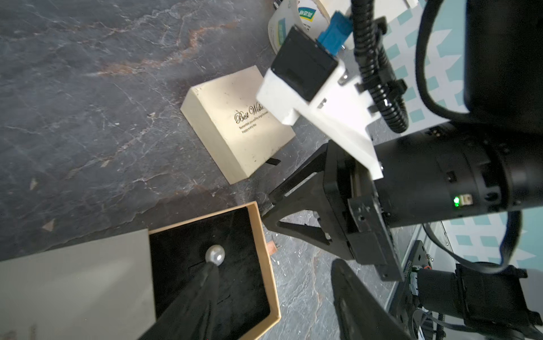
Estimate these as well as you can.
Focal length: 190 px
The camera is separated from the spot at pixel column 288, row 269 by 0.202 metres.
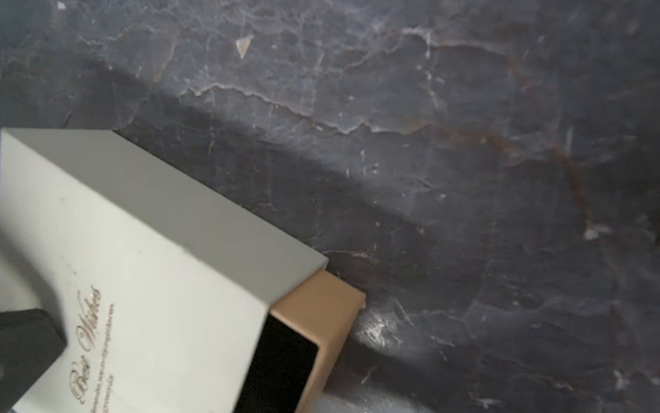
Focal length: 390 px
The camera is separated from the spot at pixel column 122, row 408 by 0.103 metres.
